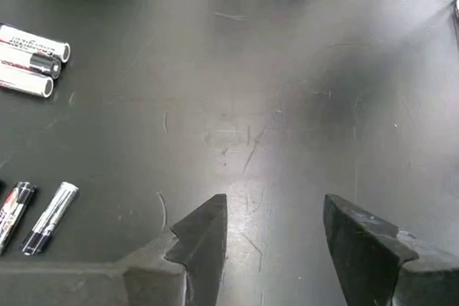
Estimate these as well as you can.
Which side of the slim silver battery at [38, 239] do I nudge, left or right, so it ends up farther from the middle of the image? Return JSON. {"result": "right"}
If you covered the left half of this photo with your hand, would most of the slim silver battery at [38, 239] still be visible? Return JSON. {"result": "no"}
